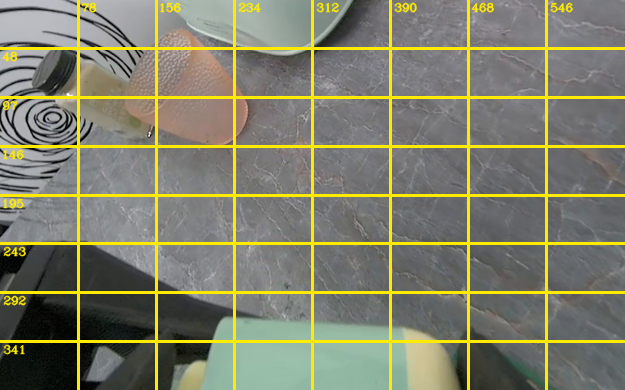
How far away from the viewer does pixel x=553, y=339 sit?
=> 7.1 inches
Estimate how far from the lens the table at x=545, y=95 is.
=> 8.2 inches
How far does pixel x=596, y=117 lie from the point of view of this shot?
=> 7.6 inches
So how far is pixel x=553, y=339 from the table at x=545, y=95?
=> 4.7 inches
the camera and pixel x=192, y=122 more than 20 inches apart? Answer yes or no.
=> no
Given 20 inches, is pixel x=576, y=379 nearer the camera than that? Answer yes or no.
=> yes
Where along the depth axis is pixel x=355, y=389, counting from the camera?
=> 3.6 inches
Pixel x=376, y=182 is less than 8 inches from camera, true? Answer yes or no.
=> no
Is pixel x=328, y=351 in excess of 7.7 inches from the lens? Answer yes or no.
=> no
